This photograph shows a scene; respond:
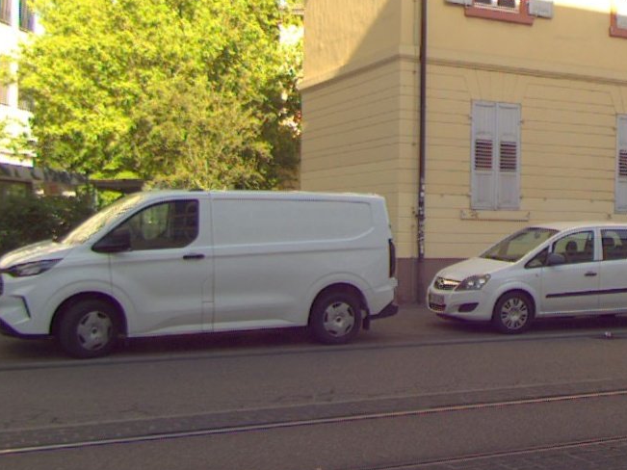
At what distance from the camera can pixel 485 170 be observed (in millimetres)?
18137

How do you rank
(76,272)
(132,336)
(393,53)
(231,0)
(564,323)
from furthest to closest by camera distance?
(231,0)
(393,53)
(564,323)
(132,336)
(76,272)

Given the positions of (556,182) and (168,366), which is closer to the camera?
(168,366)

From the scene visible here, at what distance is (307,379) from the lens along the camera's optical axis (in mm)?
9183

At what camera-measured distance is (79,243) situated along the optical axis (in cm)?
1161

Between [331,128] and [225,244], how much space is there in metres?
8.73

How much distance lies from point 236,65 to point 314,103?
8.55 m

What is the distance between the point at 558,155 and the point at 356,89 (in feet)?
14.0

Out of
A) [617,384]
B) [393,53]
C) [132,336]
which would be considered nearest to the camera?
[617,384]

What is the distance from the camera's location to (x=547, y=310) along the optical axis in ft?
49.8

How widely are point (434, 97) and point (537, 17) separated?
113 inches

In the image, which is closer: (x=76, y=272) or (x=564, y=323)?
(x=76, y=272)

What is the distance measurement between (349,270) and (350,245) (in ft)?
1.03

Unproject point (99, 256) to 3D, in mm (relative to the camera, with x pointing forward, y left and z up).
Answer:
(11617, 2419, -233)

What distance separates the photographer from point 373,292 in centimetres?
1285

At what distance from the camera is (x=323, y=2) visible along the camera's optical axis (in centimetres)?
2090

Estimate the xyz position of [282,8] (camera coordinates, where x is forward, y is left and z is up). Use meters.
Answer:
(34.29, 1.01, 7.75)

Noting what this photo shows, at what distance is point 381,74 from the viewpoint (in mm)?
17983

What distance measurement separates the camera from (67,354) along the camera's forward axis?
11.2 meters

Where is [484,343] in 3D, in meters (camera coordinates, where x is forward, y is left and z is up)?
(11.81, -2.17, -1.32)

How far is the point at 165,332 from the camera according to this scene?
499 inches

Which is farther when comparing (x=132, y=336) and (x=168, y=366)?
(x=132, y=336)

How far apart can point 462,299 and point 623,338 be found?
101 inches
